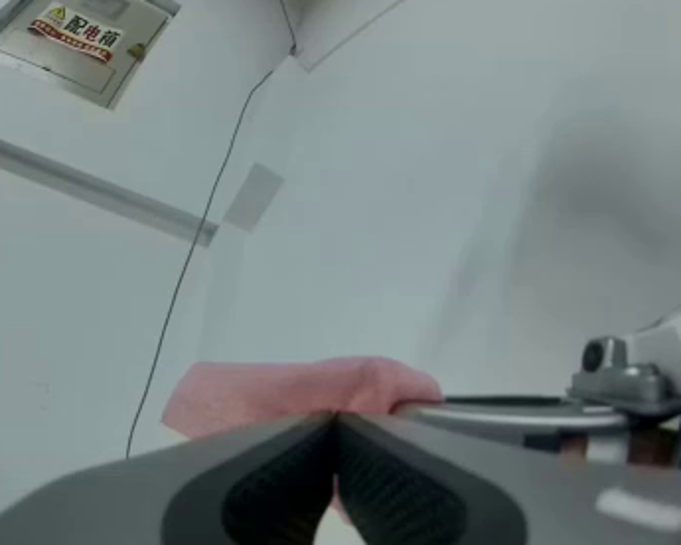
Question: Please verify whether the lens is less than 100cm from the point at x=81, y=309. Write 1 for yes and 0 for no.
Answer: 1

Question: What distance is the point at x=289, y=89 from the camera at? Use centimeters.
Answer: 93.0

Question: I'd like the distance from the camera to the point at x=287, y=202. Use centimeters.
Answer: 78.4

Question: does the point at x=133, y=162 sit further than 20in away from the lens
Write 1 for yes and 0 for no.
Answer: 1

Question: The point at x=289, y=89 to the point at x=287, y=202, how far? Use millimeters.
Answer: 472

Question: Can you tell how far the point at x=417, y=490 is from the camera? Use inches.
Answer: 2.6

